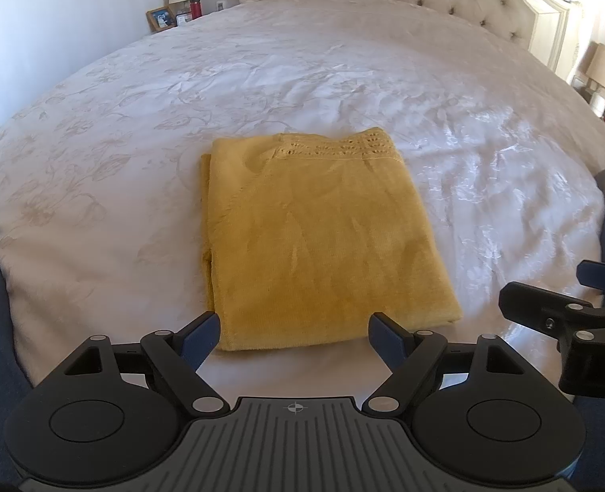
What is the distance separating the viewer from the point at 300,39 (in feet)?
2.04

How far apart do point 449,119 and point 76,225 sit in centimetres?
55.8

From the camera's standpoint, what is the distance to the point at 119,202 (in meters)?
0.29

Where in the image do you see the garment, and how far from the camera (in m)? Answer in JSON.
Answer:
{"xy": [318, 238], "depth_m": 0.235}

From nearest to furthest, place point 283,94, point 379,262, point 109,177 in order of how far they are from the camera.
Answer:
point 379,262 < point 109,177 < point 283,94

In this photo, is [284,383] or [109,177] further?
[109,177]

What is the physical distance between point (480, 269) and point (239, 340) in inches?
8.80

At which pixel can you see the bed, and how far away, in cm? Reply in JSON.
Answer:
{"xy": [138, 141], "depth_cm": 36.3}

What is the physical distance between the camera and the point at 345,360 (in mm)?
200

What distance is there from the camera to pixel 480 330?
0.673 feet

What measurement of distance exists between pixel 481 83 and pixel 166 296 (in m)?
0.74

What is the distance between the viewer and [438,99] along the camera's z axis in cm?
46.0

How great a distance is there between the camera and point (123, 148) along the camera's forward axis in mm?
355

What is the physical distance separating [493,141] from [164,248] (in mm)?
490

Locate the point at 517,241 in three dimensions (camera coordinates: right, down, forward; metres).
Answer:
(0.242, -0.007, 0.269)

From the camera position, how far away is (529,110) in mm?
484

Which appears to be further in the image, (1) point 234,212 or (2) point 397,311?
(1) point 234,212

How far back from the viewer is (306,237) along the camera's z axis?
235mm

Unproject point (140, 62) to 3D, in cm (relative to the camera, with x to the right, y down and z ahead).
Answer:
(-39.3, -45.6, 54.3)
